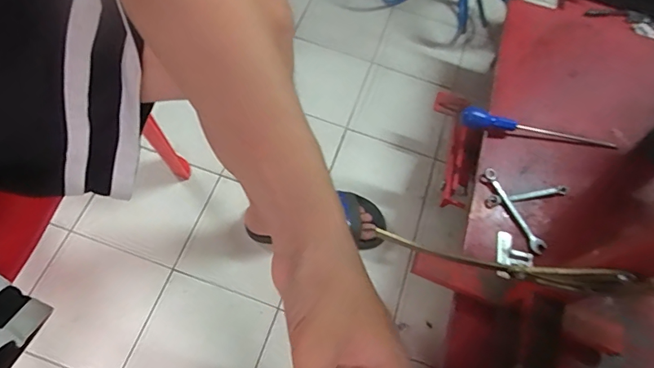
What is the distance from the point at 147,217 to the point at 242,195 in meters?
0.18

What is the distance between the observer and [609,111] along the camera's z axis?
0.77 m

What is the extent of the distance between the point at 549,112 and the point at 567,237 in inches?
10.25

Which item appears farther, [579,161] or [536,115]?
[536,115]

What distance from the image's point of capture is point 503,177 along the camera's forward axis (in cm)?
69.3

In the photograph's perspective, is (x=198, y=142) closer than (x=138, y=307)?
No

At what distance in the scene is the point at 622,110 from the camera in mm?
776

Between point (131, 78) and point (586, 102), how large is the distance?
77.2 centimetres

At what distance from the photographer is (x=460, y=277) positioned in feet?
1.91

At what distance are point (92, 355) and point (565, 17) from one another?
105.6 cm

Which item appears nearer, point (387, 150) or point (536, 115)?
point (536, 115)

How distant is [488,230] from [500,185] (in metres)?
0.08

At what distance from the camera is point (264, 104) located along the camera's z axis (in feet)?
0.86

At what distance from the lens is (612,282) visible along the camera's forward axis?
41.1cm

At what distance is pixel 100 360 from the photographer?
2.273 feet

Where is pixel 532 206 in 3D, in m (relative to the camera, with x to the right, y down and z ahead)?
(0.322, 0.035, 0.680)

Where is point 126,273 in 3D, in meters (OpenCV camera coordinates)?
(-0.354, 0.158, 0.758)

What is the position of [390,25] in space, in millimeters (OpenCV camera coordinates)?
(152, -383, 1038)

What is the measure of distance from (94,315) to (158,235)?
165 millimetres

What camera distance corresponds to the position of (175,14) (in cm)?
27.5

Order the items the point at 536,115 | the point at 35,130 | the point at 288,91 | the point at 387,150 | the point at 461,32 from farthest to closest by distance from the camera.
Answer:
the point at 461,32
the point at 387,150
the point at 536,115
the point at 35,130
the point at 288,91

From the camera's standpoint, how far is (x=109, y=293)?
742 millimetres

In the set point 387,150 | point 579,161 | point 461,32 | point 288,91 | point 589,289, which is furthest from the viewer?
point 461,32
